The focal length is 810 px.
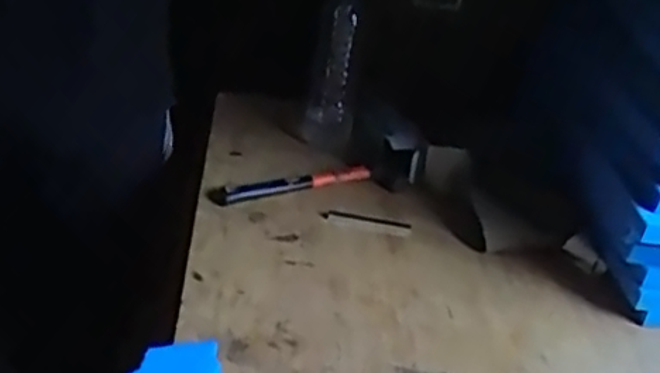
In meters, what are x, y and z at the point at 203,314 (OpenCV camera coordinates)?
(-0.140, 0.142, 0.896)

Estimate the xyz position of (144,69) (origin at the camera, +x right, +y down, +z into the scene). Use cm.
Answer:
(-29.8, -18.7, 128.9)

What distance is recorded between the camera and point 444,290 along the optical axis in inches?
40.05

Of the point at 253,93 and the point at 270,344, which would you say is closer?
the point at 270,344

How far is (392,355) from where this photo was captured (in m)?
0.88

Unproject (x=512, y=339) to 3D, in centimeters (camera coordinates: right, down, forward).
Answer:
(21.2, 17.8, 95.1)

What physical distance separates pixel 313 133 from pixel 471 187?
29.4 cm

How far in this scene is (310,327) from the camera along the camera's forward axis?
92.0 centimetres

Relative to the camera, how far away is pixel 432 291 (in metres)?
1.02

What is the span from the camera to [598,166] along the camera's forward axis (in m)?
1.07

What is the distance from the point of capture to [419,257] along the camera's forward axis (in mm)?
1065

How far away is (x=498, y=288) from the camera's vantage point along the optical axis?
1031 mm

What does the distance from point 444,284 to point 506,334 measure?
102 millimetres

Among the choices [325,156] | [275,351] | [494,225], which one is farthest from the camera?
[325,156]

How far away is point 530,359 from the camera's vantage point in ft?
2.98

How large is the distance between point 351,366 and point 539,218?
42.5cm

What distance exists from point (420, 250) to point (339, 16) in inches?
14.89

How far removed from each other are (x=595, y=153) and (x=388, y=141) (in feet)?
0.98

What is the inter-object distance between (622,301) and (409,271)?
263mm

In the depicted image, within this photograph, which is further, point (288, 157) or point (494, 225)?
point (288, 157)

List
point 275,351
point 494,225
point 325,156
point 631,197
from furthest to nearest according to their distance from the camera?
point 325,156
point 494,225
point 631,197
point 275,351

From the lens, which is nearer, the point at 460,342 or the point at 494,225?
the point at 460,342

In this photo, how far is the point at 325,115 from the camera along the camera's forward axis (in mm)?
1275
